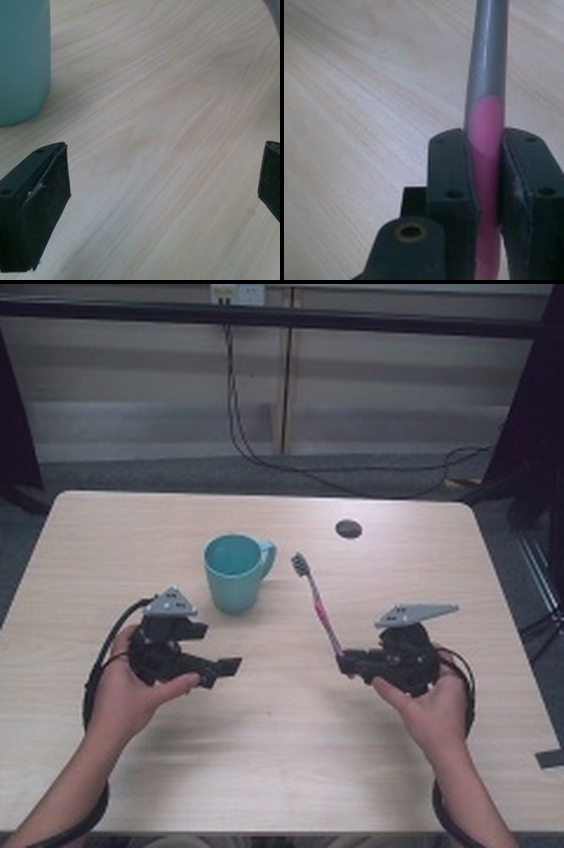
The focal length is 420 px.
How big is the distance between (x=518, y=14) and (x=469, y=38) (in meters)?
0.028

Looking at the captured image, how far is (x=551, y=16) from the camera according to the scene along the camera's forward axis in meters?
0.211

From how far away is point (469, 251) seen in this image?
7.6 cm

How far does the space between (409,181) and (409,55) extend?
7.3 centimetres

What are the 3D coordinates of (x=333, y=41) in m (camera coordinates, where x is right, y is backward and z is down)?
(-0.050, -0.240, -0.055)

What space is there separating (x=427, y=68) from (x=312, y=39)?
76 millimetres

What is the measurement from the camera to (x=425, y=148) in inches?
7.43

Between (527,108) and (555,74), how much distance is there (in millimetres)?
22

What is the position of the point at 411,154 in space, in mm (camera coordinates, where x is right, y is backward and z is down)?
(-5, -189, 7)

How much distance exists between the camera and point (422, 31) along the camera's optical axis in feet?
0.744

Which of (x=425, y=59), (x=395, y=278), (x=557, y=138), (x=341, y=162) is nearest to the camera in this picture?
(x=395, y=278)

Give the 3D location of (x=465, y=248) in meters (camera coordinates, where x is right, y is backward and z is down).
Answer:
(0.008, -0.076, 0.019)

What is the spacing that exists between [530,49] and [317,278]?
0.462 ft

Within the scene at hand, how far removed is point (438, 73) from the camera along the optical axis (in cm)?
20.9

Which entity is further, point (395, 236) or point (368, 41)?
point (368, 41)

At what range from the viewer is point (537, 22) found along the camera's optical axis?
211 mm

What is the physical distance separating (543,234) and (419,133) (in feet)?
0.413

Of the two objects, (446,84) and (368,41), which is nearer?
(446,84)

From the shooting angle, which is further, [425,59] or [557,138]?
[425,59]

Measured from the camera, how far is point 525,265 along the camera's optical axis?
7.5cm

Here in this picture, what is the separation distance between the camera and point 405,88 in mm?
210

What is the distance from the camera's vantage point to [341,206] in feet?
0.604

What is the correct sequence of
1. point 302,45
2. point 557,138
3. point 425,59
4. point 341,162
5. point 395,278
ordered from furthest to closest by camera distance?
point 302,45, point 425,59, point 341,162, point 557,138, point 395,278
